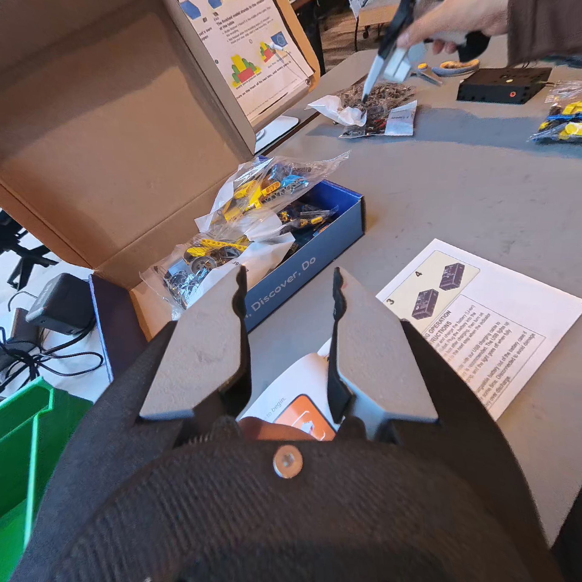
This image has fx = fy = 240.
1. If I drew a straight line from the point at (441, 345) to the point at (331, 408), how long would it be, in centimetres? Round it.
18 centimetres.
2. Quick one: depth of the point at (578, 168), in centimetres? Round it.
28 centimetres.
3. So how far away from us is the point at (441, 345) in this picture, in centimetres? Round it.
22 centimetres.
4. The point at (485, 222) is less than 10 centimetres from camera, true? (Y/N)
N.
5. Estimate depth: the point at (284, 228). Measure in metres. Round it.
0.31 metres.
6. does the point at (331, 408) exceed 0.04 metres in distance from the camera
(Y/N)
Y.
